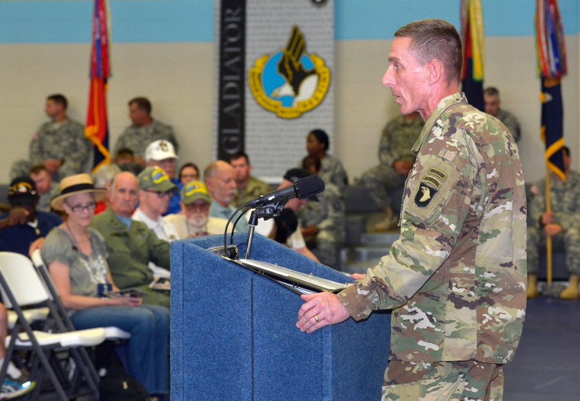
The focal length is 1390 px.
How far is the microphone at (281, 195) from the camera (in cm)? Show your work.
Edge pixels: (252, 208), (322, 180)
Real size across the line of sight ≈ 18.3 cm
Apparent size = √((322 − 252)² + (208 − 180)²) = 75 px
Distance = focal length × real size / apparent size = 1390 × 18.3 / 75 = 339.2 cm
